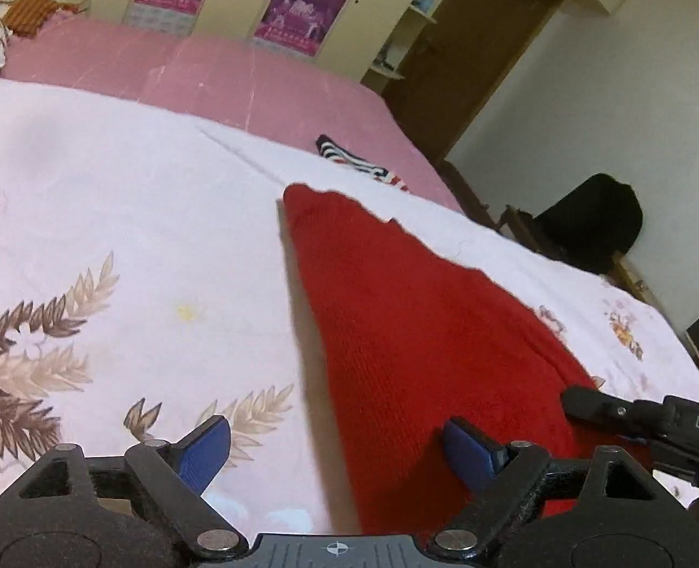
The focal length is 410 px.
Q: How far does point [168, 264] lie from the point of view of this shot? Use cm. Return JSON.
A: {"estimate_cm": 20.0}
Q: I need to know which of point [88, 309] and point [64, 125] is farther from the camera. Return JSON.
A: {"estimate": "point [64, 125]"}
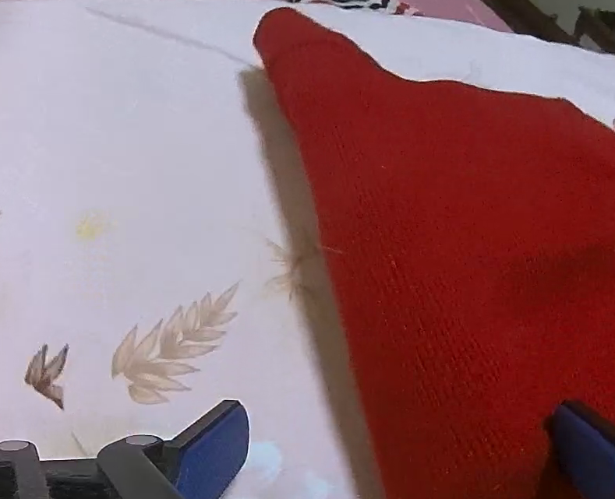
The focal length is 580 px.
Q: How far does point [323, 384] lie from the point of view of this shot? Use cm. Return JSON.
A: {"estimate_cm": 18.8}
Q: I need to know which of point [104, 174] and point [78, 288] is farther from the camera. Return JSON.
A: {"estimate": "point [104, 174]"}
